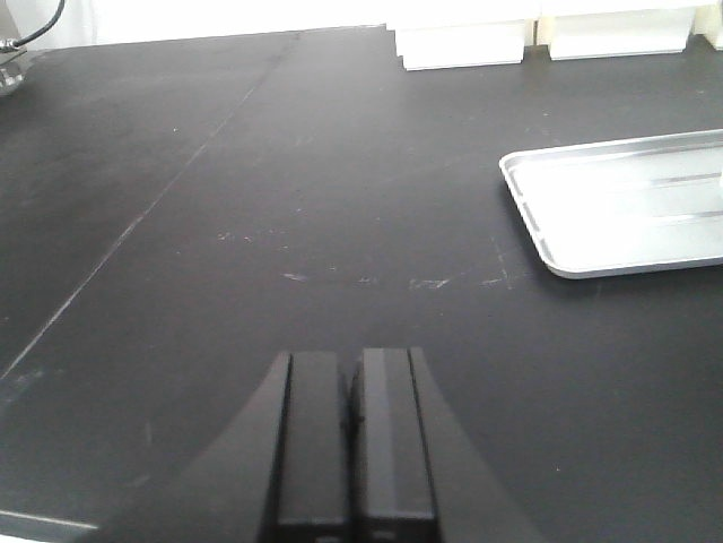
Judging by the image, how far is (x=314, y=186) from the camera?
450 mm

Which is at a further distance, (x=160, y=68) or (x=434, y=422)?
(x=160, y=68)

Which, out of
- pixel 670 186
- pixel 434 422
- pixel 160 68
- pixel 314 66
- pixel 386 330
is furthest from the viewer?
pixel 160 68

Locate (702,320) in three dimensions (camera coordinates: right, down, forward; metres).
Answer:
(0.178, 0.036, 0.284)

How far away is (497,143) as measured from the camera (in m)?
0.465

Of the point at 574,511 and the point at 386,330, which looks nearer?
the point at 574,511

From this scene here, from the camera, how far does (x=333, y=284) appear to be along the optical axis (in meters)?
0.347

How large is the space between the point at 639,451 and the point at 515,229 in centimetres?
16.4

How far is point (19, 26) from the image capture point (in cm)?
89.1

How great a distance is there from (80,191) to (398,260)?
1.021ft

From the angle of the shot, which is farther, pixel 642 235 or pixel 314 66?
pixel 314 66

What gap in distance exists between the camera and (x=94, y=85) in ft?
2.465

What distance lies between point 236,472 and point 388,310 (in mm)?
248

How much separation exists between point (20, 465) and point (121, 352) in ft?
0.244

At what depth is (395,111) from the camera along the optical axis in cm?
54.9

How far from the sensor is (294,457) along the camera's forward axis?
0.084 metres

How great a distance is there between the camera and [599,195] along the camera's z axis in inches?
14.87

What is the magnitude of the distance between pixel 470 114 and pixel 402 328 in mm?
280

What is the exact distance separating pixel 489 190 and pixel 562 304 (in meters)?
0.126

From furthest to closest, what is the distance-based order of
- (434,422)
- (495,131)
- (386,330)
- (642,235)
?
(495,131), (642,235), (386,330), (434,422)

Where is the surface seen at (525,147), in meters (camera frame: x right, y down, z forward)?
(0.142, -0.082, 0.452)

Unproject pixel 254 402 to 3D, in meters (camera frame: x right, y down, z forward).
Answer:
(-0.016, 0.026, 0.096)

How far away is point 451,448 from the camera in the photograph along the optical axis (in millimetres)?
84
